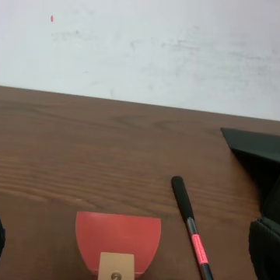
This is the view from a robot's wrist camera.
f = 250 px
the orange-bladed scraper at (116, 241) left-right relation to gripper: left
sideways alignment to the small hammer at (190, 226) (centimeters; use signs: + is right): 7.5
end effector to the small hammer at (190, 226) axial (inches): 6.1
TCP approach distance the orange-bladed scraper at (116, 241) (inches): 4.8
